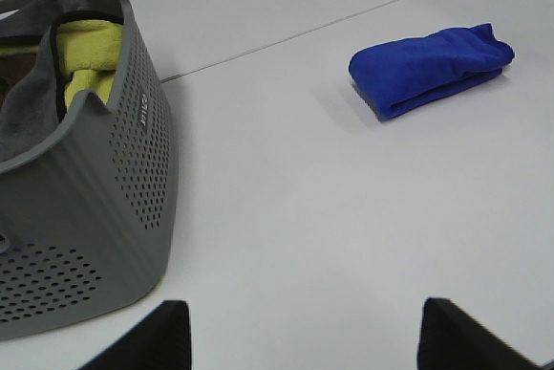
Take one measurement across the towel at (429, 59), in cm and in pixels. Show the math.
Actual size ≈ 7.9 cm
Opposite edges: (421, 37), (444, 97)
Size in the image = sqrt((444 - 421)^2 + (97 - 37)^2) = 64 px
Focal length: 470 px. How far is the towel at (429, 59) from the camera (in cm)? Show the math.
Depth = focal length * actual size / size in the image = 470 * 7.9 / 64 = 58.0 cm
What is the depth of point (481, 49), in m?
0.556
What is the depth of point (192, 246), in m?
0.484
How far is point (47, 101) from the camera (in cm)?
48.5
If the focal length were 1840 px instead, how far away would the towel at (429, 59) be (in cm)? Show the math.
Depth = focal length * actual size / size in the image = 1840 * 7.9 / 64 = 227.1 cm
